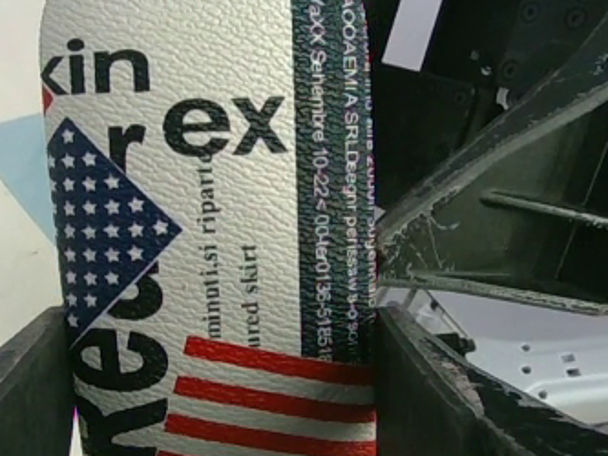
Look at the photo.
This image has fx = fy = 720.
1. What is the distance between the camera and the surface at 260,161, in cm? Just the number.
12
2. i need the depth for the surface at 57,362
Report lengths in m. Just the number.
0.12
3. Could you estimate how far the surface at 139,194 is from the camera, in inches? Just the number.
5
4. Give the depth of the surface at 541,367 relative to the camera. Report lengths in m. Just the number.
0.48
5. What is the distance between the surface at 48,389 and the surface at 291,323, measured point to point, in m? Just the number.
0.04
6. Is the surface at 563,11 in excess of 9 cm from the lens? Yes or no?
yes
